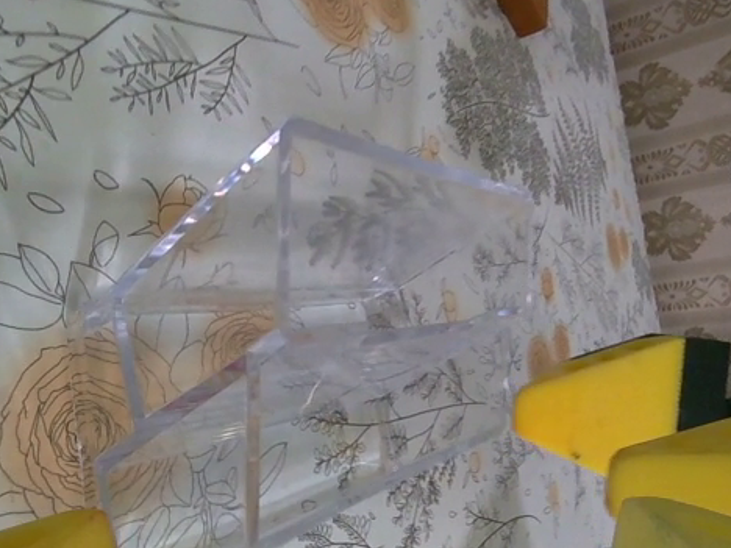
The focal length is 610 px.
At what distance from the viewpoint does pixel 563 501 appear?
0.333 m

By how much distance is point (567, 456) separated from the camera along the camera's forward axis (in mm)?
202

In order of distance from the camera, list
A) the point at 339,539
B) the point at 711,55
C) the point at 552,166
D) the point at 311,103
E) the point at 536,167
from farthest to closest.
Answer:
the point at 711,55 > the point at 552,166 > the point at 536,167 > the point at 311,103 > the point at 339,539

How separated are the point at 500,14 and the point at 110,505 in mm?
344

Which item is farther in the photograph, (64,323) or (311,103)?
(311,103)

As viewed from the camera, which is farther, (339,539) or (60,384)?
(339,539)

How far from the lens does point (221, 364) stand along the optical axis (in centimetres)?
15.2

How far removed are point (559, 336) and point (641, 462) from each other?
0.833ft

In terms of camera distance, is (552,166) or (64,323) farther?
(552,166)

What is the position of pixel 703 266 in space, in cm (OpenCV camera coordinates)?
(35.4, -0.8, 64.2)

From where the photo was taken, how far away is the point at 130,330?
134 mm

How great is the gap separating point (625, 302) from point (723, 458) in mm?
430

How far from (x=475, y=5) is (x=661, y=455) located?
0.925 ft

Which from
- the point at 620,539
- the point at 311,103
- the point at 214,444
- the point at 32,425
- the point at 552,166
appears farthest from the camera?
the point at 552,166

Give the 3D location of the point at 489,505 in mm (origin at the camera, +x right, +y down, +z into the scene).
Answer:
(54, 101, 260)

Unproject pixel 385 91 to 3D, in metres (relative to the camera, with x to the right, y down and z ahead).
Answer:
(0.008, -0.071, 0.243)

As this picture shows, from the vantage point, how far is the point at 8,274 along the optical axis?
0.115 meters

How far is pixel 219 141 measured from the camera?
0.166 meters

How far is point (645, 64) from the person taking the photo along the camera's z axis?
0.654 meters

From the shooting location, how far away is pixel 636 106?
66.3 centimetres

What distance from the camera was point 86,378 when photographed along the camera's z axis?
0.406 ft

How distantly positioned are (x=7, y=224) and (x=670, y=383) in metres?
0.198

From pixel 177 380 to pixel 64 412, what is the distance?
28 millimetres
